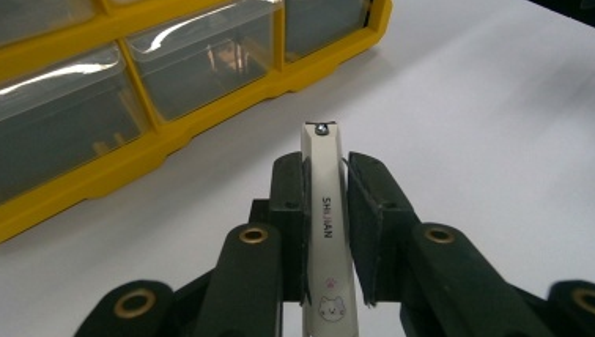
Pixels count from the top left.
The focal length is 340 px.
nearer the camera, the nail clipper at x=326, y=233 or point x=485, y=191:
the nail clipper at x=326, y=233
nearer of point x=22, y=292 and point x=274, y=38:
point x=22, y=292
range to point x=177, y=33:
21.1 cm
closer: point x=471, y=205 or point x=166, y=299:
point x=166, y=299
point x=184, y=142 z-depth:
27.4 cm
